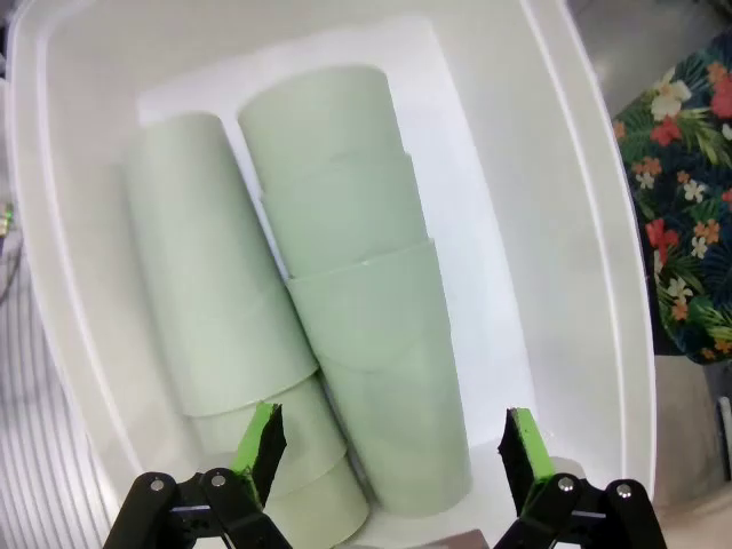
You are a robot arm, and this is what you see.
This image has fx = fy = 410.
**Taking 20 cm as the threshold, is point (x=205, y=522) beyond it from the camera?**
no

**For this image, determine the depth of point (x=528, y=446). Give it in centimeters.**
11

**Please identify which of point (x=16, y=364) and point (x=262, y=522) is nearest the camera.**
point (x=262, y=522)

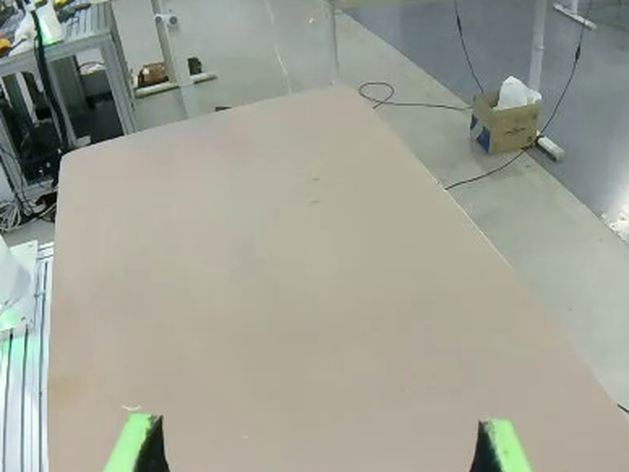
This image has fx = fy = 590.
**Taking 39 cm as the threshold, is point (x=174, y=338) beyond it from the camera?**
yes

**For this image, determine the depth of point (x=616, y=317). Give it in centimeters.**
182

**Please identify which of point (x=564, y=456) and point (x=519, y=365) is nearest the camera.**
point (x=564, y=456)

